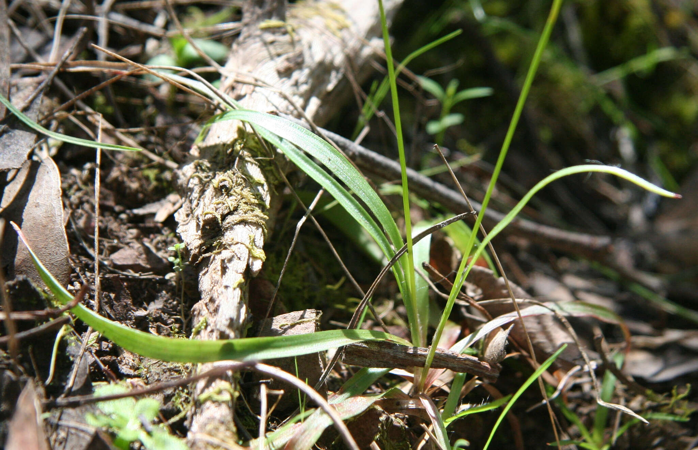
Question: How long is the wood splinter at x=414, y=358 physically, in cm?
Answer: 6cm

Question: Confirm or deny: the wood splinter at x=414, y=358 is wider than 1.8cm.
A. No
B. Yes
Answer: A

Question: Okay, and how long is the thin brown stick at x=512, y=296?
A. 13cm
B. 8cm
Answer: A

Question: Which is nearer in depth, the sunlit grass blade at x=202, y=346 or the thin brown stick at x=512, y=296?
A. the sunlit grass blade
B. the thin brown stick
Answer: A

